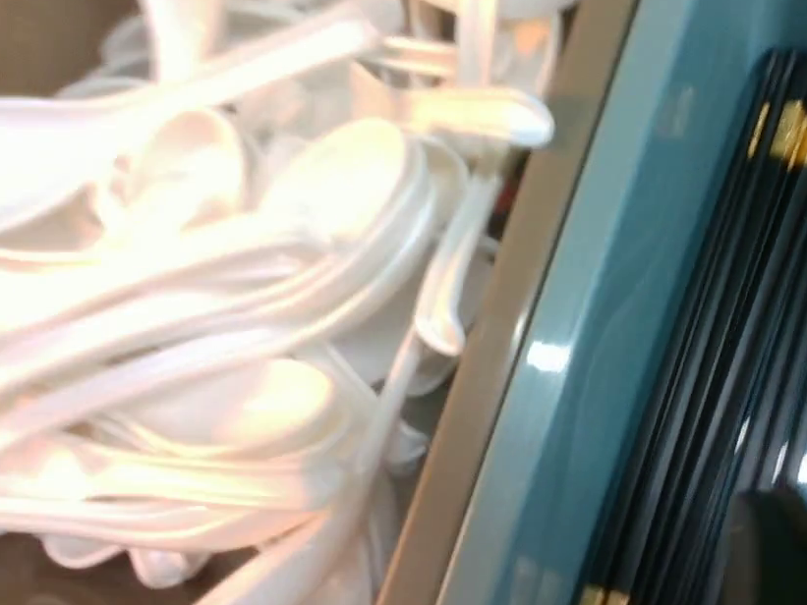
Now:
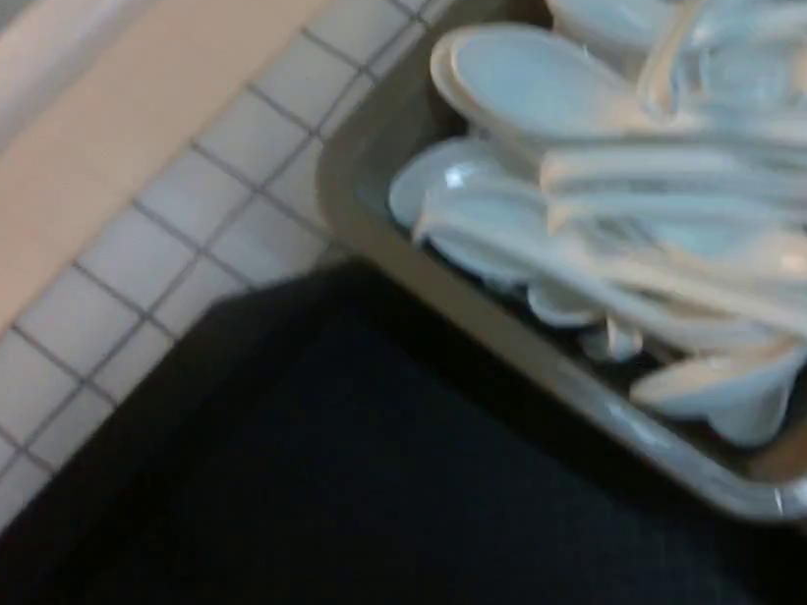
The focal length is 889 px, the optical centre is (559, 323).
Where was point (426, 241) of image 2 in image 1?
out of view
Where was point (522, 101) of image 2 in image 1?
out of view
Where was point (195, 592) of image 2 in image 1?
out of view
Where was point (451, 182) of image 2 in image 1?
out of view
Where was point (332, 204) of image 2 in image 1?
out of view
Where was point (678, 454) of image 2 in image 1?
out of view
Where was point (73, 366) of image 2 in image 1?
out of view
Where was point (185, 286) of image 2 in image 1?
out of view
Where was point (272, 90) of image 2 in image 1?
out of view
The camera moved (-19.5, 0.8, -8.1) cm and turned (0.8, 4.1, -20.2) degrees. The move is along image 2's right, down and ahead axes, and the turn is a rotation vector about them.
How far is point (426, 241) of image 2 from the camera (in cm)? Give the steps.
Same point in image 1: out of view, so can't triangulate
Depth by eye ≈ 33.3 cm
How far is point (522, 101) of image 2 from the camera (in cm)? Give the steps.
Same point in image 1: out of view, so can't triangulate
Depth by eye ≈ 31.7 cm
